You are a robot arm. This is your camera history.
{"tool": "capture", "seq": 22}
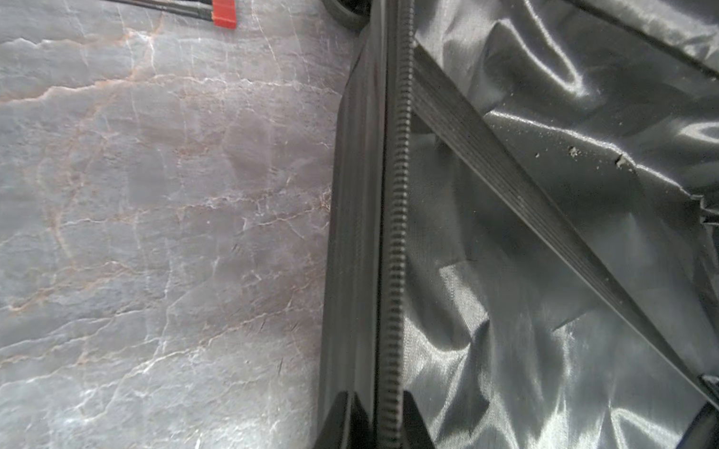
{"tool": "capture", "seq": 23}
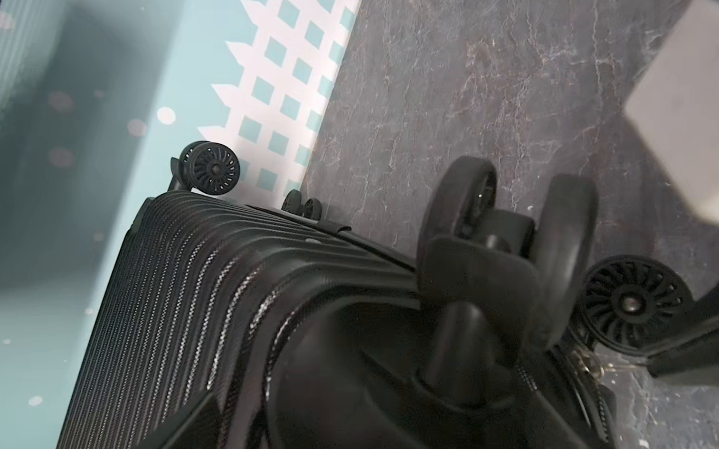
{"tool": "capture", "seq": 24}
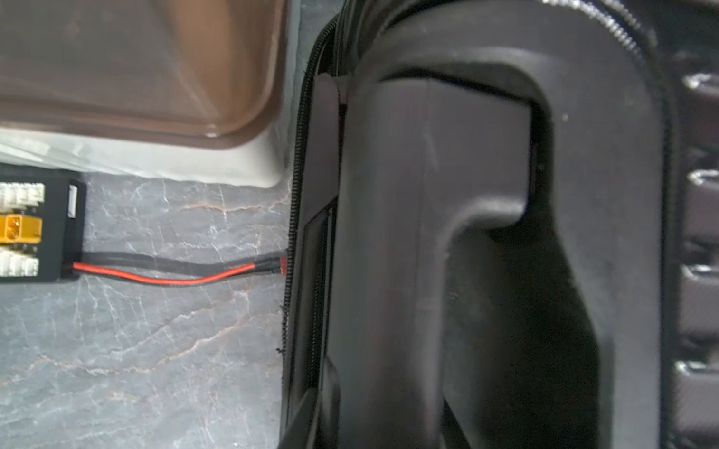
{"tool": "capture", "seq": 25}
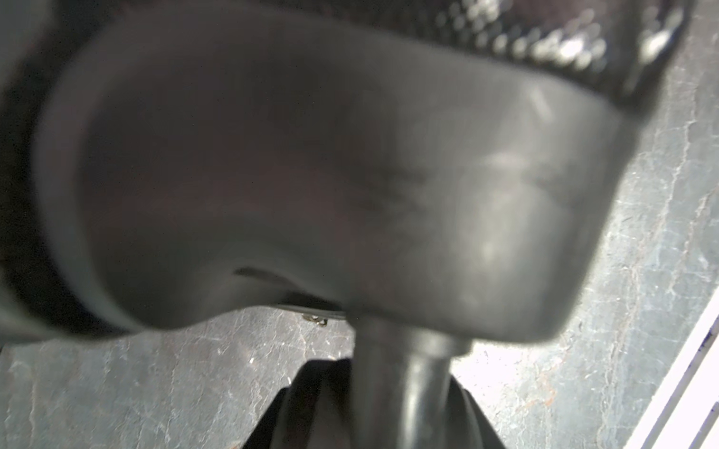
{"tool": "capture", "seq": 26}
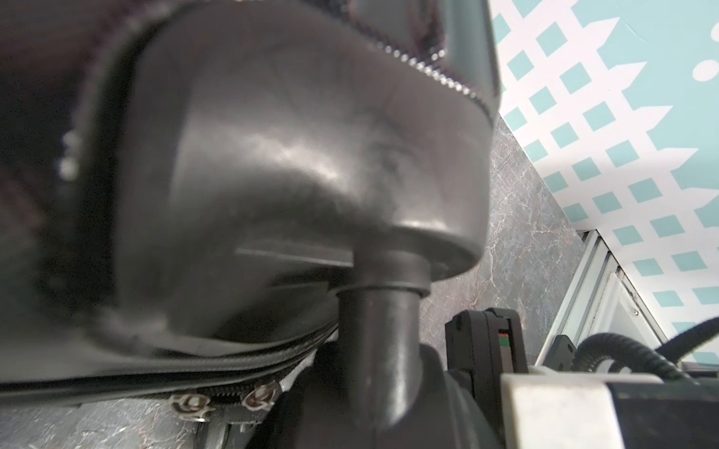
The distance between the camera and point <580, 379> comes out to 2.9 in.
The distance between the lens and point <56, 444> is 7.0 in.
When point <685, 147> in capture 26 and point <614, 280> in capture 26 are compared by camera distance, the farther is point <614, 280> in capture 26.
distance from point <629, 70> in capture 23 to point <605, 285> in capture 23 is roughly 6.0 in
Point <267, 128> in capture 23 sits 20.7 in from the camera.
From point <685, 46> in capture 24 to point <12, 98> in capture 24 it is 7.5 in.
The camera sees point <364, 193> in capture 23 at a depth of 15.7 in.
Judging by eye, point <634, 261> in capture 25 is 9.5 in from the camera.
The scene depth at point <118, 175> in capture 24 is 9.3 in.
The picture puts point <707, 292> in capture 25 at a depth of 9.3 in.
